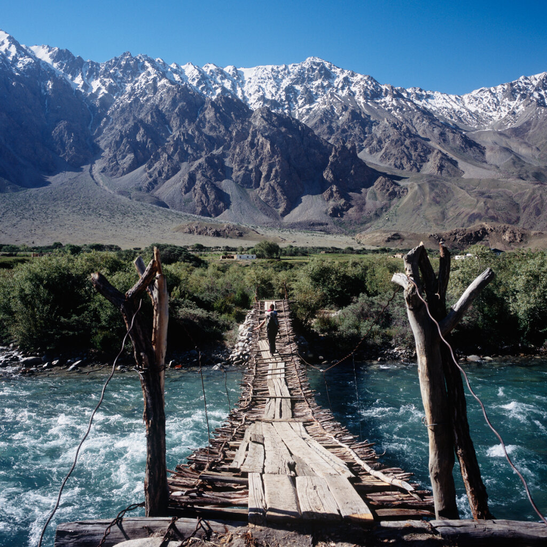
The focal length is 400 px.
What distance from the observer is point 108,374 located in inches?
658

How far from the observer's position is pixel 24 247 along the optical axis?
5975cm

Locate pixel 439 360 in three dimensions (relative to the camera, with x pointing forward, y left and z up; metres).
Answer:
(4.52, -1.88, -0.98)

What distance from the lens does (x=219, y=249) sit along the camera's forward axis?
75562 millimetres

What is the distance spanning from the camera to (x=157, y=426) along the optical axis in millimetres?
4863

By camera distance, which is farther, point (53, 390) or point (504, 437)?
point (53, 390)

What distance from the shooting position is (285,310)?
65.4 ft

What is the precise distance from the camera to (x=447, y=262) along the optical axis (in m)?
4.86

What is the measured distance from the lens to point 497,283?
21391 mm

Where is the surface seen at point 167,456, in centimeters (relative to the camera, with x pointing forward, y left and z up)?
(959, 255, -441)

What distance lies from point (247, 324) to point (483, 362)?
11.3 metres

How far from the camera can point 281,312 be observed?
19.8 m

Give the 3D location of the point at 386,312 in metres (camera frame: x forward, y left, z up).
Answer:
(23.00, -6.51, -2.26)

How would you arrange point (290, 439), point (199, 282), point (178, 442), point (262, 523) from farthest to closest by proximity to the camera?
point (199, 282)
point (178, 442)
point (290, 439)
point (262, 523)

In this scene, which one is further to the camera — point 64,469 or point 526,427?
point 526,427

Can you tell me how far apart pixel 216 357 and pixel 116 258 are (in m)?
10.3

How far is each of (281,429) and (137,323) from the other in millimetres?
4368

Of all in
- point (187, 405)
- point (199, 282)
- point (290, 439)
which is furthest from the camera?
point (199, 282)

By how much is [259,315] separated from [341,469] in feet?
47.7

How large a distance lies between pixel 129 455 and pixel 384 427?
23.2 feet

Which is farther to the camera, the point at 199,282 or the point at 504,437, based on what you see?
the point at 199,282

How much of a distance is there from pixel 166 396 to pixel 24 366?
793 cm

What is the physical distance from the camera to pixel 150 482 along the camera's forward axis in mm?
4723
